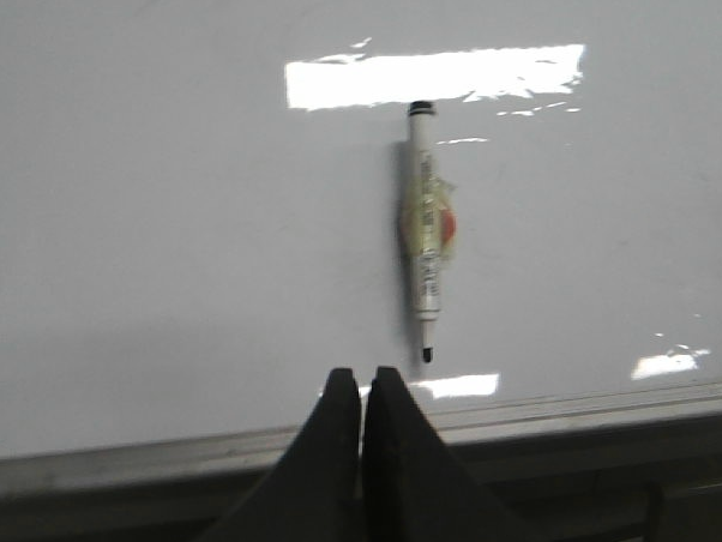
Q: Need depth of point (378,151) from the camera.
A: 0.330 m.
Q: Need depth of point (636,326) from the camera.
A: 0.334 m.
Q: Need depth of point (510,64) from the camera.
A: 0.349 m.
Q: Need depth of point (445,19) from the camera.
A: 0.347 m.
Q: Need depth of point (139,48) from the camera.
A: 0.320 m.
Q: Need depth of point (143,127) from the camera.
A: 0.313 m.
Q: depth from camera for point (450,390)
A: 0.314 m.
